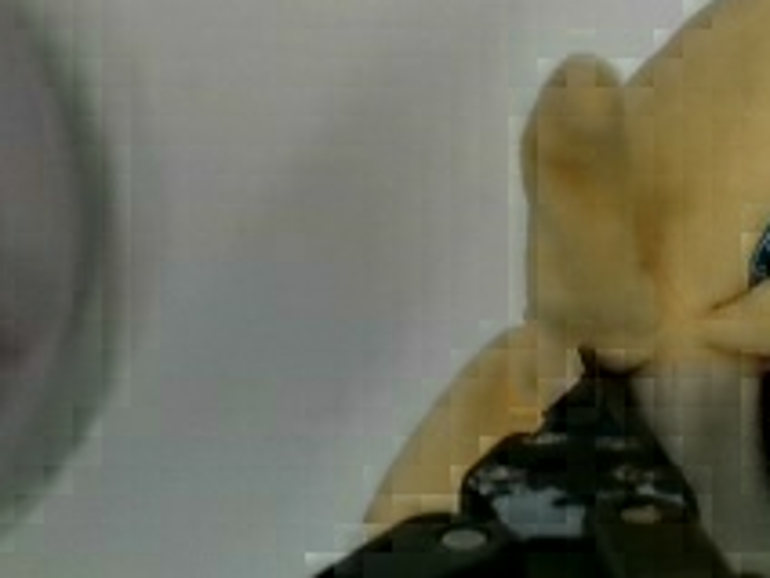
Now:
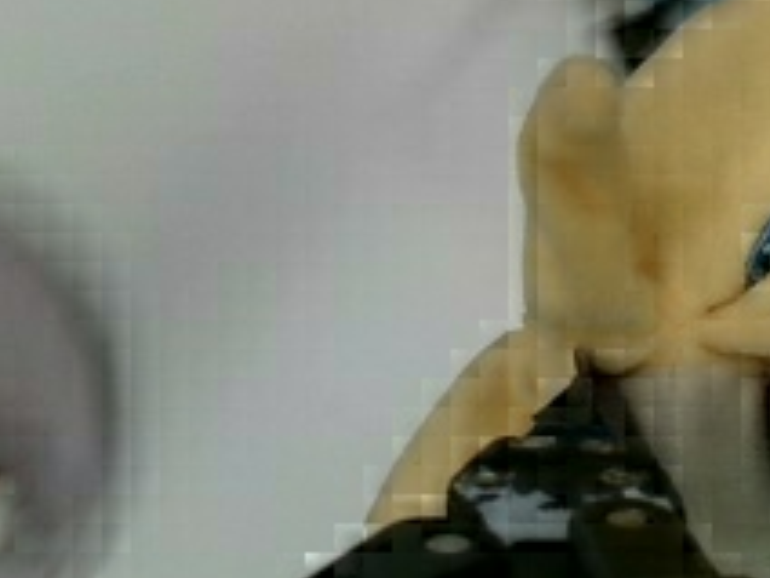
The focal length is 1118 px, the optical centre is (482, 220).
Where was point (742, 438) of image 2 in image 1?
moved
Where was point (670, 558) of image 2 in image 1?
on the gripper
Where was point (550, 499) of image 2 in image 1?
on the gripper
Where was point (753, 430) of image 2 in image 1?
moved
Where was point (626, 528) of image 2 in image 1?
on the gripper
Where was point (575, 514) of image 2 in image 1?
on the gripper
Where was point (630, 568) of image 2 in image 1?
on the gripper
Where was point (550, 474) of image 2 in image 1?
on the gripper
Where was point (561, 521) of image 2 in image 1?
on the gripper
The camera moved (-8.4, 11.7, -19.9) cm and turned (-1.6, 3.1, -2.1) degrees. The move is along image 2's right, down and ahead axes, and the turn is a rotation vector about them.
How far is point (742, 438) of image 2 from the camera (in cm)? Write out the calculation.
Same point in image 1: it moved, so can't triangulate
Depth by eye ≈ 15.9 cm
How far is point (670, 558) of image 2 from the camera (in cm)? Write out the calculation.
Same point in image 1: it moves with the camera, so can't triangulate
Depth by eye ≈ 10.5 cm
